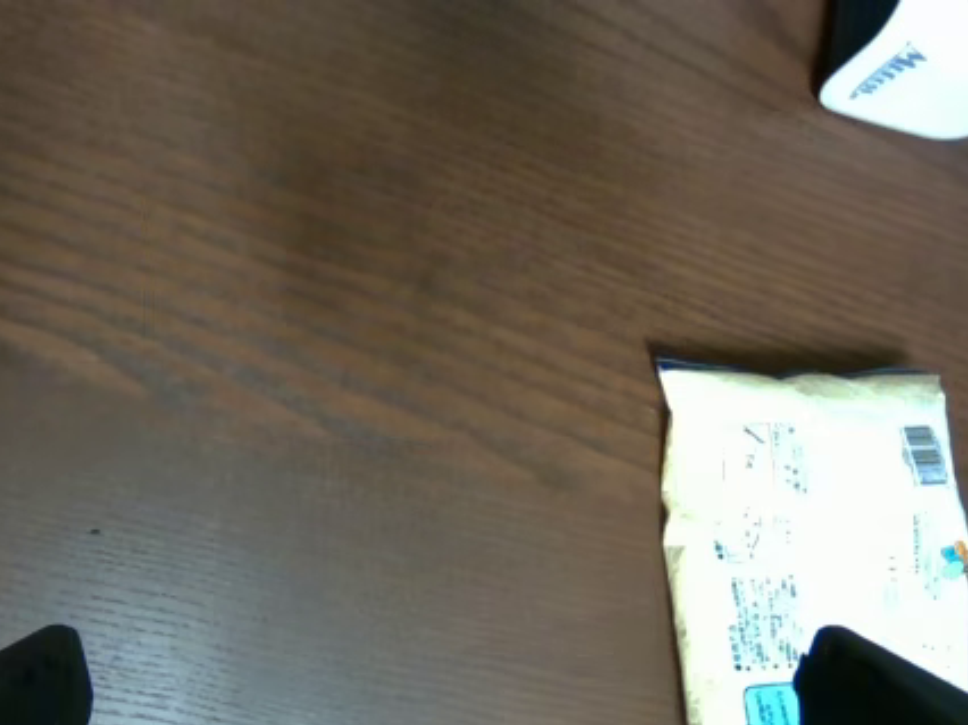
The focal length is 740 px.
(1) Relative to the small barcode near [923, 446], is the gripper on the right? Reply YES or NO.
Solution: NO.
(2) In the frame, is the packet near [819, 537] right or left of the jaws?
Solution: right
